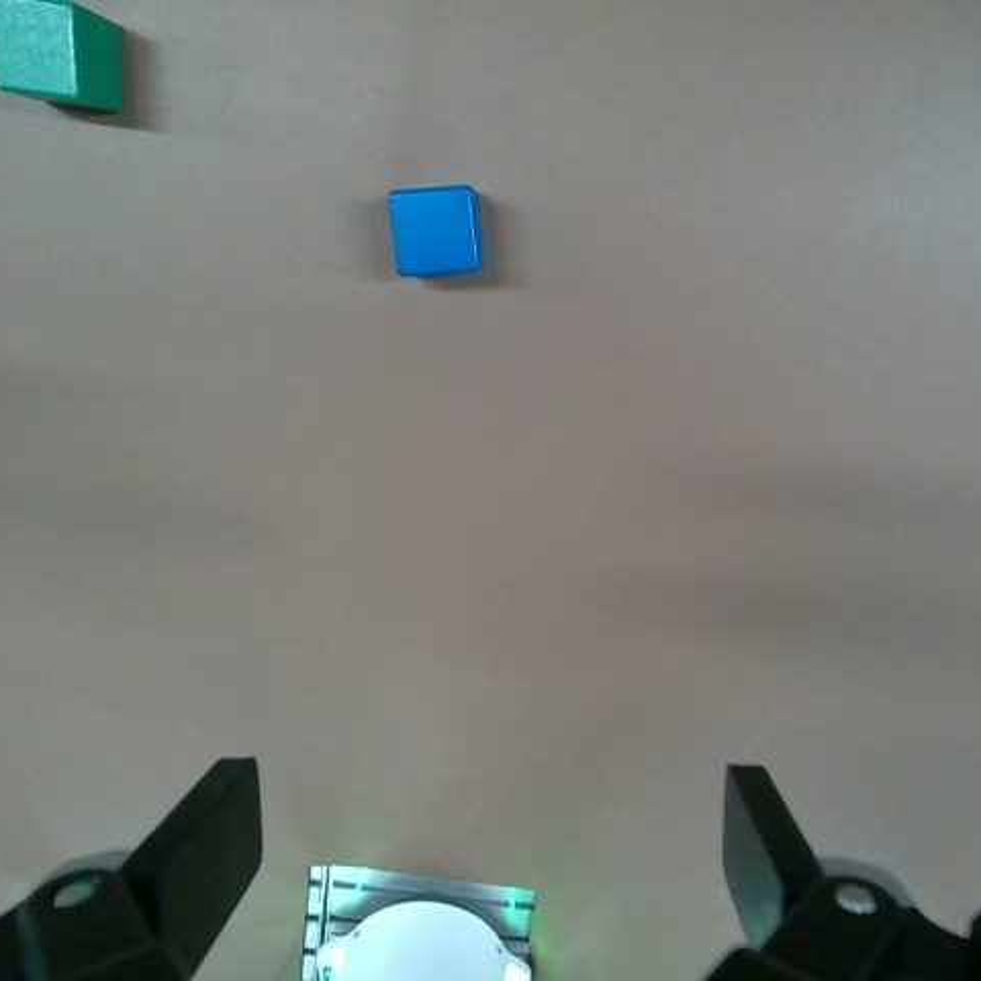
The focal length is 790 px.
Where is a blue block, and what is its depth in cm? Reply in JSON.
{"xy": [438, 229], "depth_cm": 47.2}
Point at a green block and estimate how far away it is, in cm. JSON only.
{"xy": [52, 52], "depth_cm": 44.0}
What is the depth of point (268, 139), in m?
0.500
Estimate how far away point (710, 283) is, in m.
0.531
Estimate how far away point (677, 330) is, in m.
0.540
